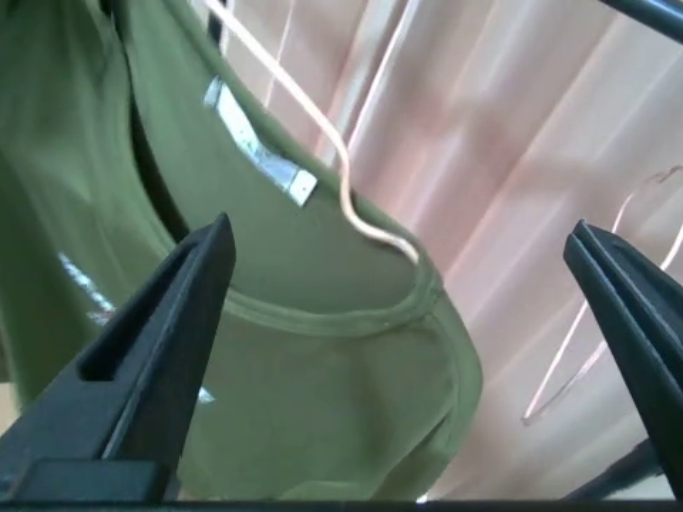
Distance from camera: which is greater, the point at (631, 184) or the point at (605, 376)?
The point at (605, 376)
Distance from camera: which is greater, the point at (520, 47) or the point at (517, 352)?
The point at (517, 352)
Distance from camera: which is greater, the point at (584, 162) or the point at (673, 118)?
The point at (584, 162)
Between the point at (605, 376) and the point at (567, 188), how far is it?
Approx. 34 cm
